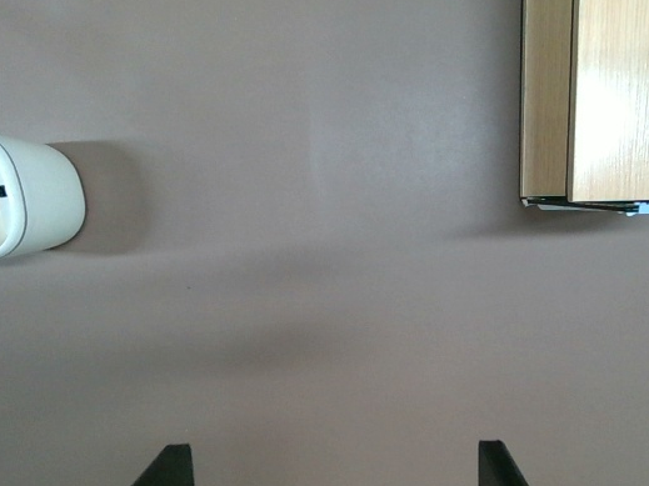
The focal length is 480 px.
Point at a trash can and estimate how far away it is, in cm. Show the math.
Location: (24, 196)
Edge pixels: (25, 141), (25, 252)
Apparent size = 252 - 141 = 111 px
Actual size ≈ 11.7 cm
Distance = focal length · actual size / apparent size = 480 · 11.7 / 111 = 50.6 cm
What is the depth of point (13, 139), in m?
0.494
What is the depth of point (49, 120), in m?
0.574
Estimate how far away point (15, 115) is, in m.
0.572
